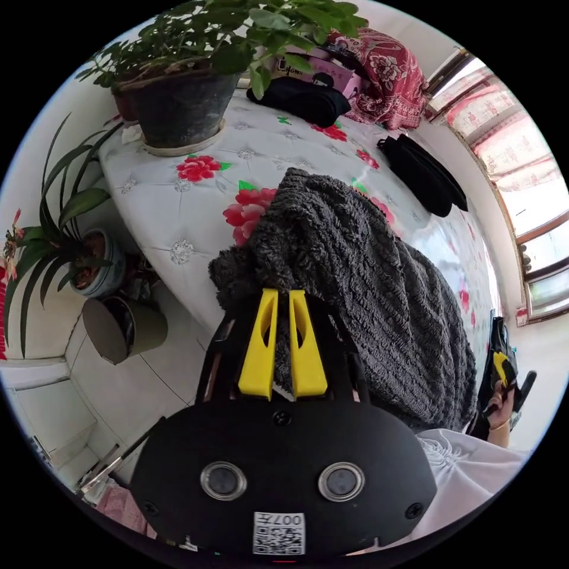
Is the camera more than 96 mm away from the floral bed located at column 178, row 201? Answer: Yes
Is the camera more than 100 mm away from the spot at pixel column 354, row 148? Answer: Yes
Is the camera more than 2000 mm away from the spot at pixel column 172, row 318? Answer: No
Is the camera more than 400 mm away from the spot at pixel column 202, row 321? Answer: No
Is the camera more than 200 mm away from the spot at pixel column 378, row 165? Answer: Yes
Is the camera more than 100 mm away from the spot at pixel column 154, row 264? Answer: Yes
